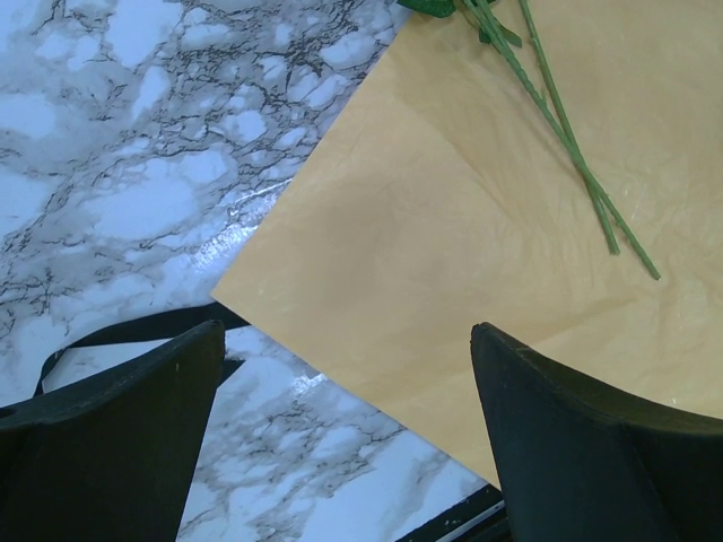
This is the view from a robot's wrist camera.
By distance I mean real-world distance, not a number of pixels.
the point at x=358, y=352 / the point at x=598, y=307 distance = 20.5 cm.
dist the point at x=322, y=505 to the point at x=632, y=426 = 36.9 cm.
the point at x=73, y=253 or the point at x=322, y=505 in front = The point at x=73, y=253.
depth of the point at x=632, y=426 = 6.3 cm.
